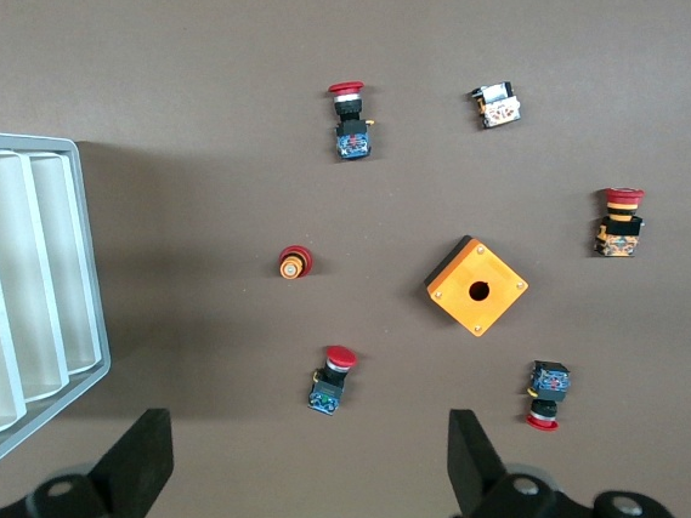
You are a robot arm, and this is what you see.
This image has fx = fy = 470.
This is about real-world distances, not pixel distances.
[request] Distance, pixel <98, 123> to pixel <75, 123>?
[reply] Looks like 2.7 centimetres.
[request] Tell me the distance from the viewpoint to pixel <522, 79>.
[reply] That's 50.8 centimetres.
[request] What's the range from the camera to pixel <100, 75>?
[reply] Depth: 52.5 centimetres.
[request] Give me the range from the camera to pixel <75, 123>.
[reply] It's roughly 53.7 centimetres from the lens.
[request] How far back from the lens is pixel <289, 375>?
[reply] Maybe 58.8 centimetres.
[request] How far away does pixel <517, 215> sit from the point where this was shot?
[reply] 53.7 centimetres, roughly.
[request] Tell me how far it is between pixel <100, 75> and pixel <289, 375>.
[reply] Estimated: 41.0 centimetres.
